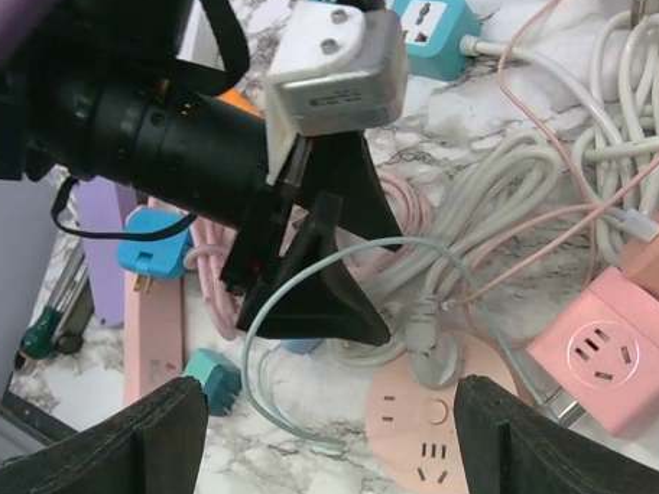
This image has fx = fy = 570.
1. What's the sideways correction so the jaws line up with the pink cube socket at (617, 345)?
right by 12.9 centimeters
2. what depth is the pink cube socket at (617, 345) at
26.1 centimeters
